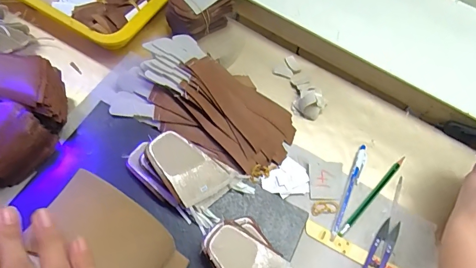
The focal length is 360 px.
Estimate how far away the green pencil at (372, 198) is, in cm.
45.9
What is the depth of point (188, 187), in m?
0.377
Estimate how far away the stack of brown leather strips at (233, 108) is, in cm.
47.5
